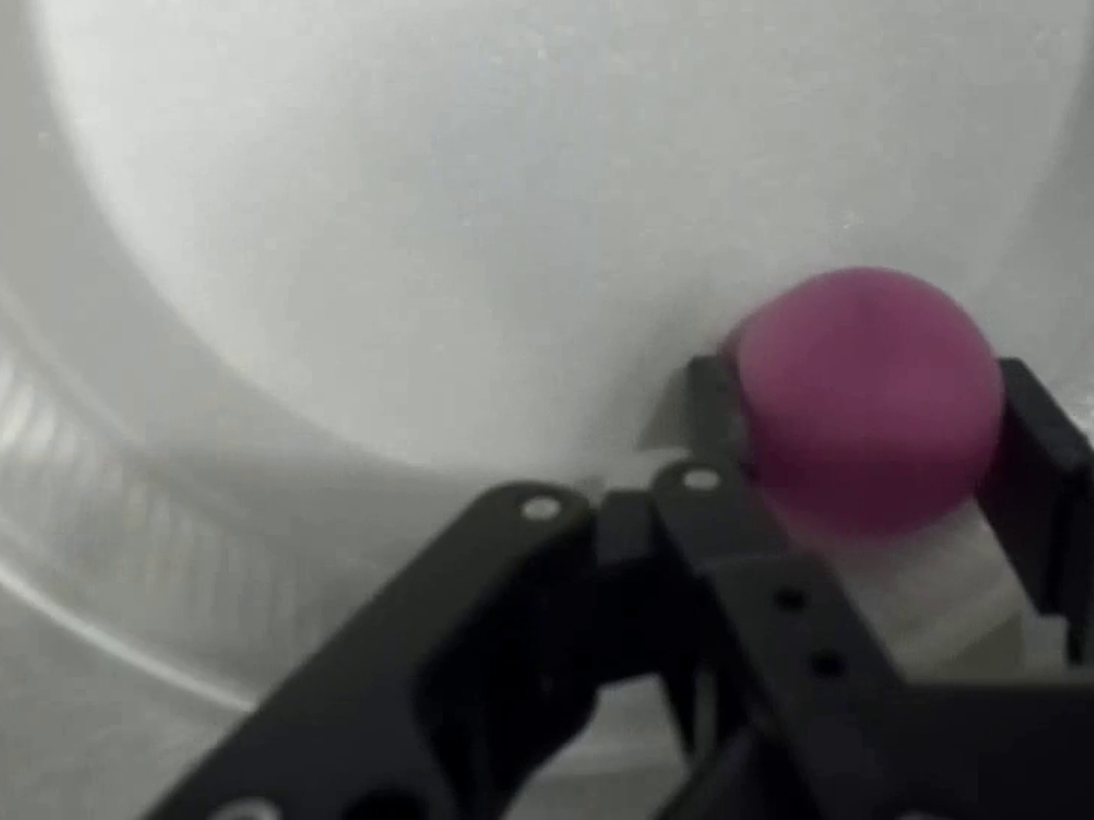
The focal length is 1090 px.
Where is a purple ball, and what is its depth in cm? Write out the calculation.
Location: (865, 357)
Edges: (849, 268), (896, 533)
Apparent size = √((896 - 849)² + (533 - 268)²) = 269 px
Actual size ≈ 4.0 cm
Depth = focal length × actual size / apparent size = 1090 × 4.0 / 269 = 16.2 cm
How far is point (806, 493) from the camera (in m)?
0.152
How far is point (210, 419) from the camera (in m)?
0.169
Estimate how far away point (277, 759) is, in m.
0.085
